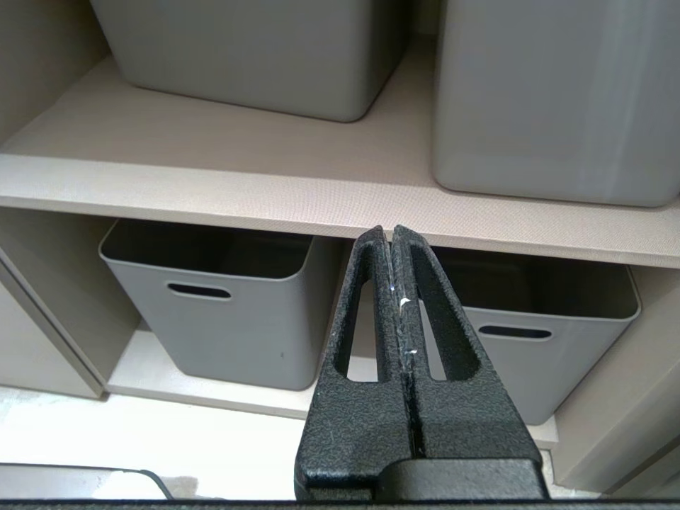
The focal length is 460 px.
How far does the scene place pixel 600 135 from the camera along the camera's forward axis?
0.357 meters

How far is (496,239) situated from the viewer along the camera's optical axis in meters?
0.393

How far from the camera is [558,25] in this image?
0.298m

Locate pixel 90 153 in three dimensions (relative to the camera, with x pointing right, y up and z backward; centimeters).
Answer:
(-26.4, 10.8, -48.7)

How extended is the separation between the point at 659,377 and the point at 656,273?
0.361ft

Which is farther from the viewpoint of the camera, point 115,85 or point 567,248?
point 115,85

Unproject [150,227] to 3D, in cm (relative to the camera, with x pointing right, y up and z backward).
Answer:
(-25.7, 3.8, -62.6)

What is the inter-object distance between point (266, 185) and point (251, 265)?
0.368m

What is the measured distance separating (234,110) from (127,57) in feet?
0.460

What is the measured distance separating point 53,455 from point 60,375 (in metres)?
0.121

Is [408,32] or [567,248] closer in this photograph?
[567,248]

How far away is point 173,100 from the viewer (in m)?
0.560

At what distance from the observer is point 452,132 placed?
1.244 ft

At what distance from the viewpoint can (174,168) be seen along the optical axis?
468 millimetres

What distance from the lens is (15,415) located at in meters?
0.725

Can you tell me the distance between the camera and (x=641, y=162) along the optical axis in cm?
37.3

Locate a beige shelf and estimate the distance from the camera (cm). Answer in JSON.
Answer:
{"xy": [328, 202], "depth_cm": 42.6}

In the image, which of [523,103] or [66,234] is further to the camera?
[66,234]
